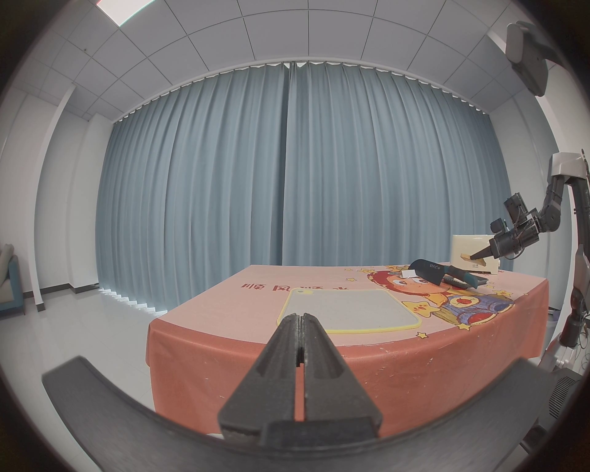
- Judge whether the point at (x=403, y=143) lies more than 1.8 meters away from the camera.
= no
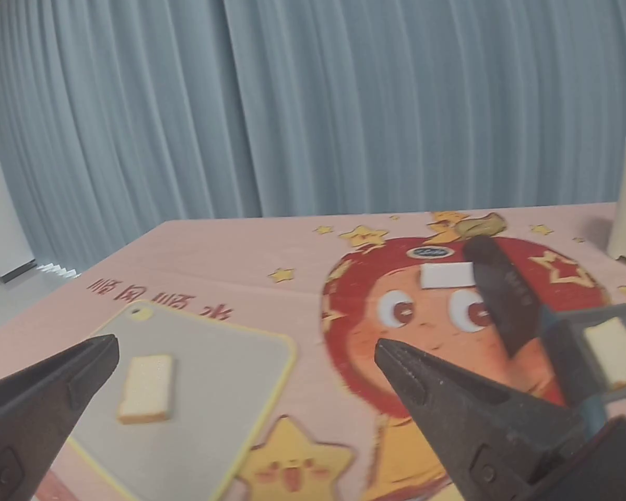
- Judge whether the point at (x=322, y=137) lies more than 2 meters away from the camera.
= no
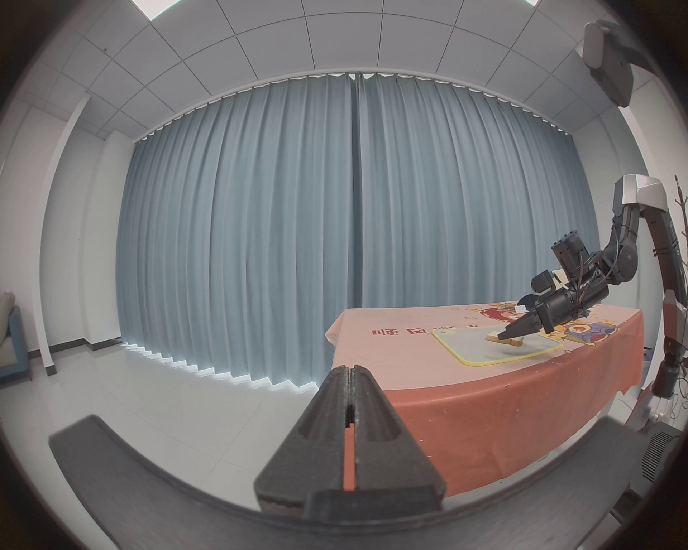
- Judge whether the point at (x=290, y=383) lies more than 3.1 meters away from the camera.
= no
